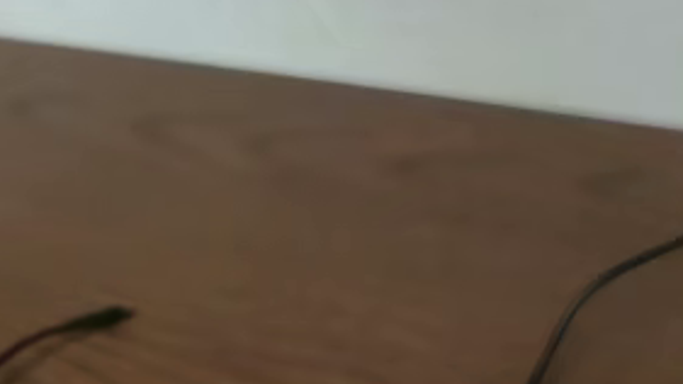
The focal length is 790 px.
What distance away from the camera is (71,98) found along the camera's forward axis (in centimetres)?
63.6

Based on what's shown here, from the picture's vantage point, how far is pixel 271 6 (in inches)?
24.67

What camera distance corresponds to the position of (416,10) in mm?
593

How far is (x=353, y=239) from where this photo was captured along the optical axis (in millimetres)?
487

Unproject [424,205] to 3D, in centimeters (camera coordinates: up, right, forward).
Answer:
(-0.9, 5.4, 51.4)

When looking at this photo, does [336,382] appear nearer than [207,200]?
Yes

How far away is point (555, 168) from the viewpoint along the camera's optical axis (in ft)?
1.79

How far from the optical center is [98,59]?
69.0cm

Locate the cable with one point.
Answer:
(560, 334)

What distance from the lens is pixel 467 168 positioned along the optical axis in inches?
21.54

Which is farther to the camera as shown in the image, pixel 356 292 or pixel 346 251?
pixel 346 251

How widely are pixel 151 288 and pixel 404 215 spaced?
0.16 metres

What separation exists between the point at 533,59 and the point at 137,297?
1.089 ft

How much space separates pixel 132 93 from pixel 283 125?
135mm

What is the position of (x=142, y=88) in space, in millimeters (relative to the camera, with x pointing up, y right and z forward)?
(82, -160, 645)

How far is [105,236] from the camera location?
49.4 cm

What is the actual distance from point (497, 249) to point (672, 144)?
0.608ft

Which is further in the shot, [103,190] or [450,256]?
[103,190]
